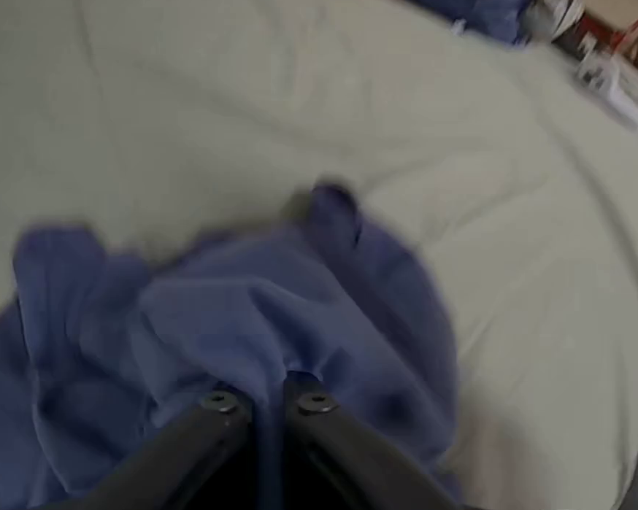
Pixel (391, 258) — depth? -> 25.5 centimeters
the depth at pixel (536, 486)? -> 22.0 centimeters
Where along the depth axis is pixel (500, 407), counting from the camera? -> 24.5 centimeters
Find the distance between pixel (68, 90) and pixel (513, 488). -> 46.9 centimeters
Tell me the distance between pixel (391, 258) and pixel (500, 407). -> 12.3 centimeters
